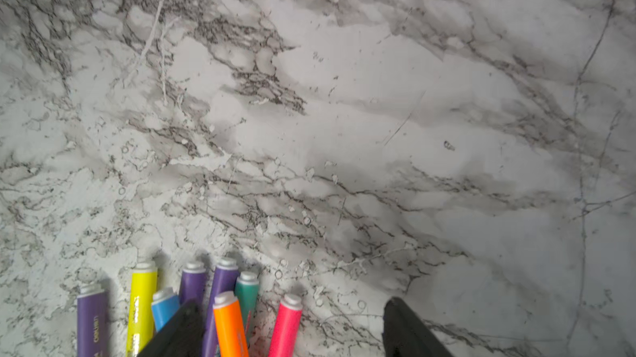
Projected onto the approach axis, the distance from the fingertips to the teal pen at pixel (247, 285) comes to 2.5 inches.
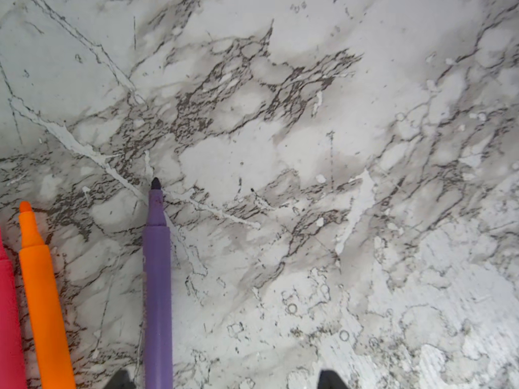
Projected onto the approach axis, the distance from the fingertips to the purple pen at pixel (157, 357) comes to 2.3 inches.
